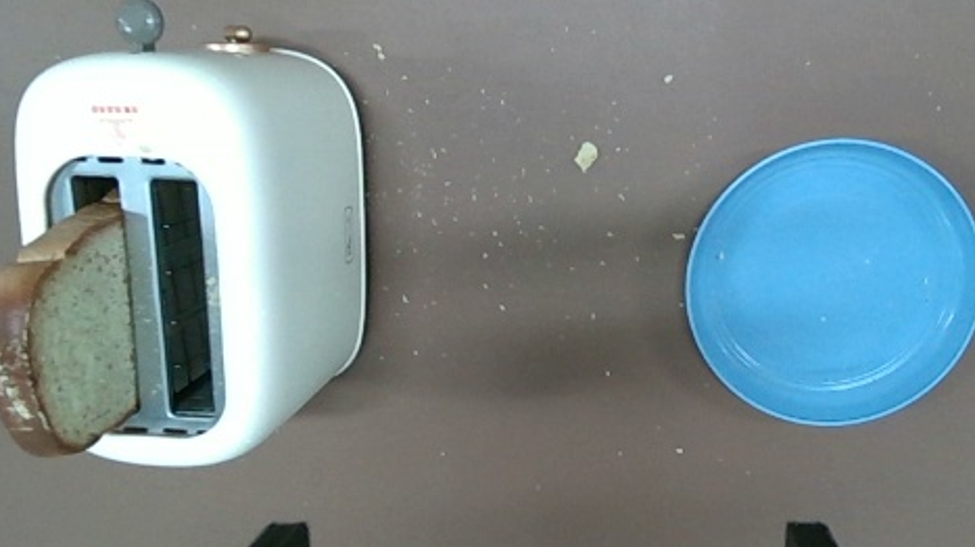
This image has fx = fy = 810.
Query: Does a push to the right in the image carry the toaster at (226, 143) toward or away from the bread slice at (59, 339)? Answer in JSON.
Result: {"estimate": "away from"}
Query: Would a gripper moving from the toaster at (226, 143) to the bread slice at (59, 339) need to go rightward in the frame? Answer in JSON.
Result: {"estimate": "no"}
